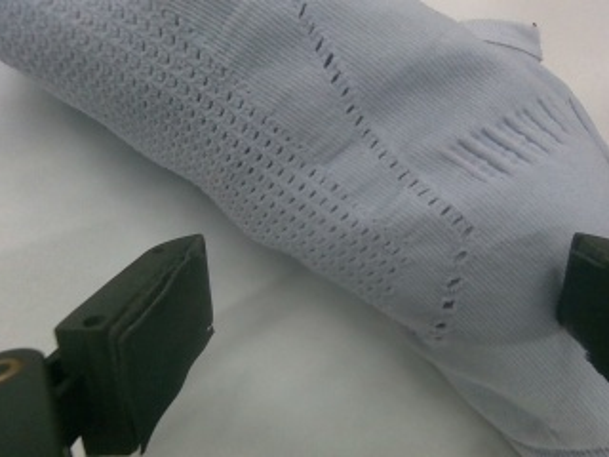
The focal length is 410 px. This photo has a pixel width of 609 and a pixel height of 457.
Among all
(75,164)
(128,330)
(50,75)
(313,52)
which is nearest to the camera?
(128,330)

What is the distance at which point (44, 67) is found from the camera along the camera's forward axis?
0.12 metres

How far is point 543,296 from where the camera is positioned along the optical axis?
0.09 metres

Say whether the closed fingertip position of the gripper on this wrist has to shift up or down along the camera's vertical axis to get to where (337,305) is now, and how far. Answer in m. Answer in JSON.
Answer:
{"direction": "down", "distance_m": 0.020}

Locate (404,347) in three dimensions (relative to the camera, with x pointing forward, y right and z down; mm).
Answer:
(149, 37, 44)

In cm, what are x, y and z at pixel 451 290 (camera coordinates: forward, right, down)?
(9.1, 3.4, 1.4)

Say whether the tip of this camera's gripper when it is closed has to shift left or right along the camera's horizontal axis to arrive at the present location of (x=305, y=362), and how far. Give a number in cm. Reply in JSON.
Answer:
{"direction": "left", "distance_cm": 2.0}

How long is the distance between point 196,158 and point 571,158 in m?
0.10

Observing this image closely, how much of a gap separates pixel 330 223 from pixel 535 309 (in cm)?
5.3

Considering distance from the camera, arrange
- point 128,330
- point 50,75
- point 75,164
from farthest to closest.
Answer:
point 75,164 > point 50,75 > point 128,330

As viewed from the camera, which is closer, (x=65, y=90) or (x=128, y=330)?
(x=128, y=330)

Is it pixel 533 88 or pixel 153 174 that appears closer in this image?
pixel 533 88

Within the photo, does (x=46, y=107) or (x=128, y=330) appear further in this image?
(x=46, y=107)

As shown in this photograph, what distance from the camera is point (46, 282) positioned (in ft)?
0.42

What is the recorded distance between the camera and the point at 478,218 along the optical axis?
0.09 m

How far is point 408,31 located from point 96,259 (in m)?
0.11

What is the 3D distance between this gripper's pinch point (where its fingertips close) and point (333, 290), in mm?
42

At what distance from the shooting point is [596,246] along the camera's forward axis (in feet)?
0.25

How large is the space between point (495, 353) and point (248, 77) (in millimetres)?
92

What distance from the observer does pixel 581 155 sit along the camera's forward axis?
9.9cm

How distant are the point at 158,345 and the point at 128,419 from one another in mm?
12

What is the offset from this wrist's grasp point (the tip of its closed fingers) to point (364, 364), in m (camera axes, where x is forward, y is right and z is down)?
(0.031, 0.001, 0.040)

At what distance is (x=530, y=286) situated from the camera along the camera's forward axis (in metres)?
0.09

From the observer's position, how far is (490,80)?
0.09m

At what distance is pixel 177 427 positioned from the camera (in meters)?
0.12

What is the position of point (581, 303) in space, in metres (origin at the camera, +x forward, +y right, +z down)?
(0.079, 0.057, 0.015)
